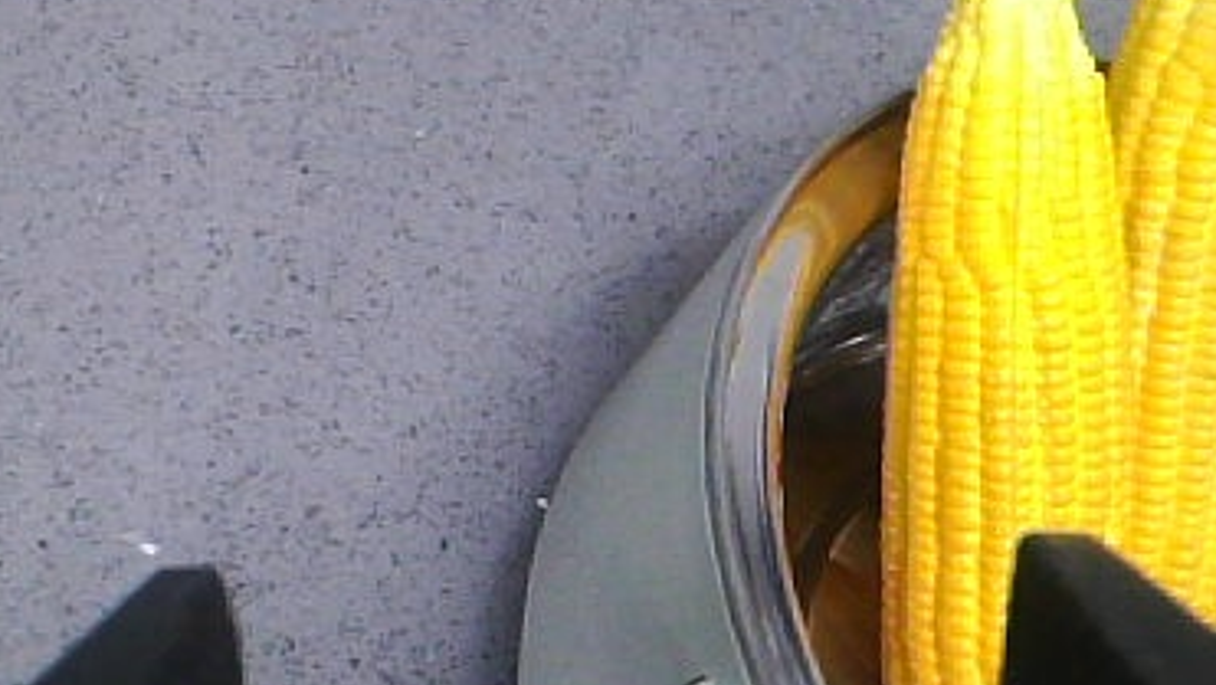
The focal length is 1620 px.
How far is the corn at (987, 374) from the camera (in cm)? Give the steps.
True span: about 4.5 cm
Edge pixels: (891, 370), (1123, 380)
Span in the image = sqrt((1123 - 891)^2 + (380 - 370)^2) = 232 px
Depth = focal length * true span / span in the image = 1620 * 4.5 / 232 = 31.4 cm
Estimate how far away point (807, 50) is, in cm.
55.2
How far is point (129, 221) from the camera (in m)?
0.424
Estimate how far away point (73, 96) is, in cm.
44.1
